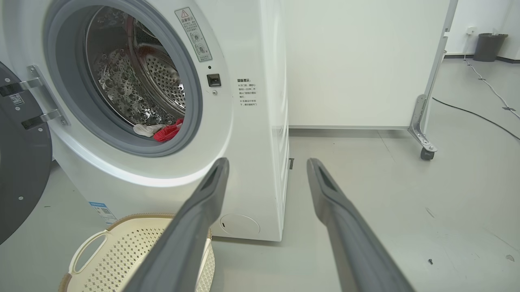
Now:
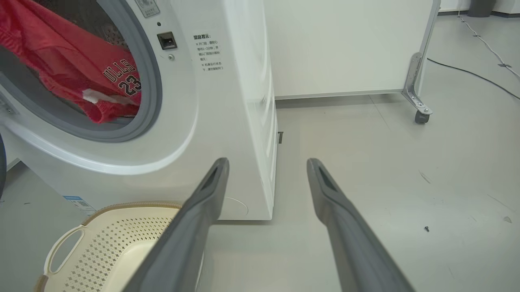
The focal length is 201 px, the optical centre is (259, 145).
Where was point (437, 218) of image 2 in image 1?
[441, 253]
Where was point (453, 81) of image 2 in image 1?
[458, 121]
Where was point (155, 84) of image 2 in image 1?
[197, 112]
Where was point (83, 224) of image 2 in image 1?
[108, 229]
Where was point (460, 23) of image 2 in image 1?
[465, 66]
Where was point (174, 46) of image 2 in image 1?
[219, 84]
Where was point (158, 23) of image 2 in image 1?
[209, 67]
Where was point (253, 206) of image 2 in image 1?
[265, 226]
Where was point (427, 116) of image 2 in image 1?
[432, 153]
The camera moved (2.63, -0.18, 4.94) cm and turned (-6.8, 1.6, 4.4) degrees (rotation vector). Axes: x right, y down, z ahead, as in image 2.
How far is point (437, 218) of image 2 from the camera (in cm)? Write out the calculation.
In image 1: (441, 253)
Lens distortion: too large to triangulate
Depth ≈ 45.8 cm
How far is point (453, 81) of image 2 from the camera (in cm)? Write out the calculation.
In image 1: (458, 121)
Lens distortion: too large to triangulate
Depth ≈ 93.5 cm
